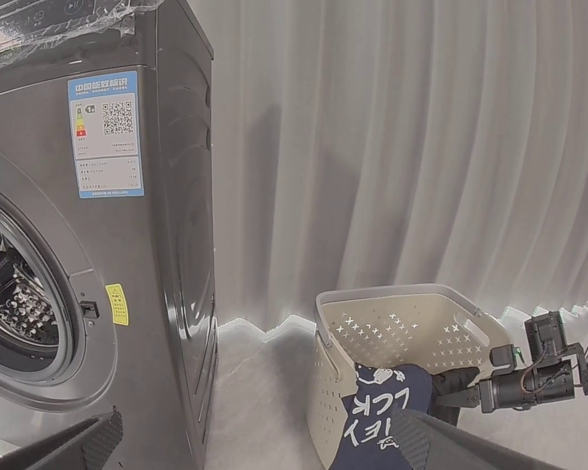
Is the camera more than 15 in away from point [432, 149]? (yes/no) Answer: Yes
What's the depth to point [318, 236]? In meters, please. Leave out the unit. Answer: 0.942
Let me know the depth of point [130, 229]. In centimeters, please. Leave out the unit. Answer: 24.6
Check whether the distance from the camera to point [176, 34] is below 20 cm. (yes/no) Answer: No
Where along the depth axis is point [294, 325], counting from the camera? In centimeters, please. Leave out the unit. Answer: 103.2
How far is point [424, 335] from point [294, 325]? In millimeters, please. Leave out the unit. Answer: 481
